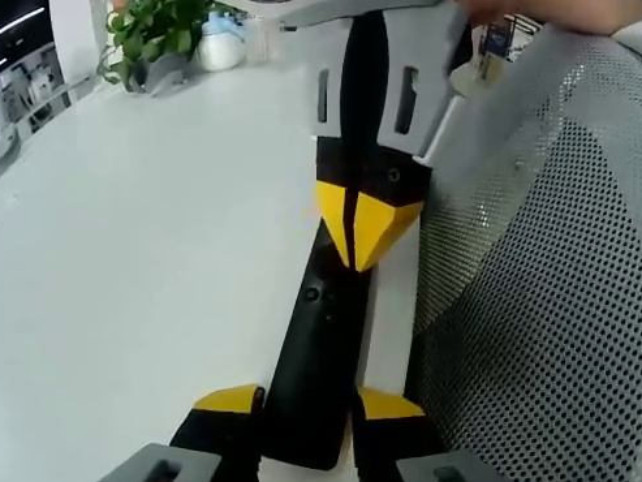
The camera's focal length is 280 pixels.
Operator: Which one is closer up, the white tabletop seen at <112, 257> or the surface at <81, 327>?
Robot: the surface at <81, 327>
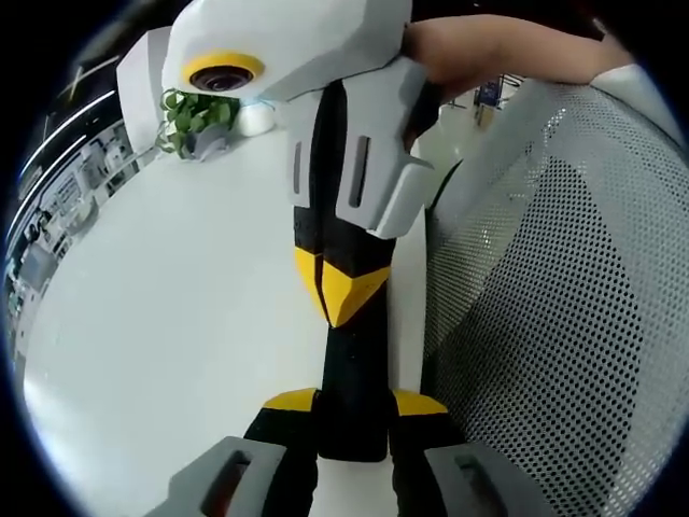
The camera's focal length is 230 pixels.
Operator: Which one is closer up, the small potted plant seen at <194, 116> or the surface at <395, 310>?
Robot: the surface at <395, 310>
